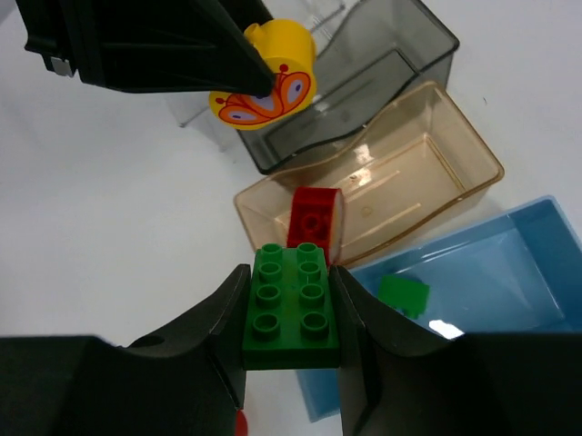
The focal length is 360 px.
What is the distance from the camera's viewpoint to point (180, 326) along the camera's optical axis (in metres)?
0.086

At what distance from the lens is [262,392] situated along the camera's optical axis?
0.929 ft

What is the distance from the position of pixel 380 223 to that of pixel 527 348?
25.6 cm

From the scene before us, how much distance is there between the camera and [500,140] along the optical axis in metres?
0.272

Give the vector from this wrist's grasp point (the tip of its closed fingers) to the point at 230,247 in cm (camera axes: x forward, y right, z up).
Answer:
(17.2, -5.7, -0.1)

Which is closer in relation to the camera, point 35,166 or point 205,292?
point 205,292

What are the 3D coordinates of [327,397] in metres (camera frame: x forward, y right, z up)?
(0.215, 0.018, -0.106)

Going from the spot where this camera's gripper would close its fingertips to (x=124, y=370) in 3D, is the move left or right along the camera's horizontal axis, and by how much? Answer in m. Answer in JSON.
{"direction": "left", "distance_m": 0.018}

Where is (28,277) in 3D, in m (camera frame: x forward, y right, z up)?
(0.388, -0.295, -0.060)

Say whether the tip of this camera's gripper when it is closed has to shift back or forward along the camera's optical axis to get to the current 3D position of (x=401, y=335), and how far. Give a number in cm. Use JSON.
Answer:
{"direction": "back", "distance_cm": 7.1}

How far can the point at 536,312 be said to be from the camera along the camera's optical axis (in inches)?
9.33

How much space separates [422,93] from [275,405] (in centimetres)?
25.4

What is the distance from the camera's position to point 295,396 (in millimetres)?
275

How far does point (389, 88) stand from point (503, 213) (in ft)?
0.530

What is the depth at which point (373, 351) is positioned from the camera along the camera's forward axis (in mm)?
69

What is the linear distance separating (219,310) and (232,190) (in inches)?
9.70

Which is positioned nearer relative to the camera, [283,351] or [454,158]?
[283,351]

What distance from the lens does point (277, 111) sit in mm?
203

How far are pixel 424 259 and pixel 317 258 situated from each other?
0.137 metres

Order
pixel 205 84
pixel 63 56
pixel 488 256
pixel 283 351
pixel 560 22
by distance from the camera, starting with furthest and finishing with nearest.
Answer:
pixel 560 22 → pixel 488 256 → pixel 205 84 → pixel 63 56 → pixel 283 351

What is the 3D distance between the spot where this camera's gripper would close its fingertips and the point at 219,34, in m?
0.107

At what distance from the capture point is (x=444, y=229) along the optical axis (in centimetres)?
26.9

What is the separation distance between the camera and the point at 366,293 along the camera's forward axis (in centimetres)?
11.0

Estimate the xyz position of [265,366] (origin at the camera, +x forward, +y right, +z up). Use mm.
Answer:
(109, -10, -44)

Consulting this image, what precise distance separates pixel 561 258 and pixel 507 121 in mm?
121

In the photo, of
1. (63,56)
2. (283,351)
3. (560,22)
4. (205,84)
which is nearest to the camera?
(283,351)
